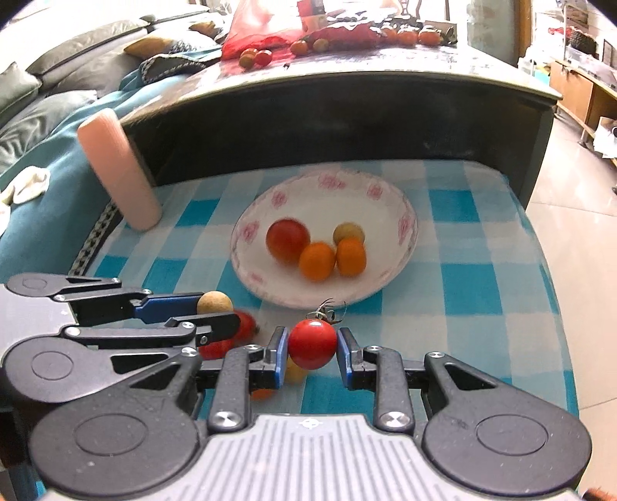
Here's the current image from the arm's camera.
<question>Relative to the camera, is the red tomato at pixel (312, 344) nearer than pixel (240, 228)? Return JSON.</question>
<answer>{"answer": true}</answer>
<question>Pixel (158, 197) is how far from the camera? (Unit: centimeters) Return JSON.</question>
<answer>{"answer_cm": 43.2}</answer>
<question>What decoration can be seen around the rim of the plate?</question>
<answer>The rim has pink flower-like designs on it.</answer>
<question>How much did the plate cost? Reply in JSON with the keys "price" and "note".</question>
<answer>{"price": null, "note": "The photo can't show what the plate cost."}</answer>
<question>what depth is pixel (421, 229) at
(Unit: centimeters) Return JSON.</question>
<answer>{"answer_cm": 28.3}</answer>
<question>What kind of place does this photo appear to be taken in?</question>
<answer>It looks like the inside of a home, with a sofa beside a table.</answer>
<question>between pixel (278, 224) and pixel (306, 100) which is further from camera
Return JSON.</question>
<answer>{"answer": "pixel (306, 100)"}</answer>
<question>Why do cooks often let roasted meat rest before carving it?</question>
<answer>Resting helps the meat hold on to its juices when it is cut.</answer>
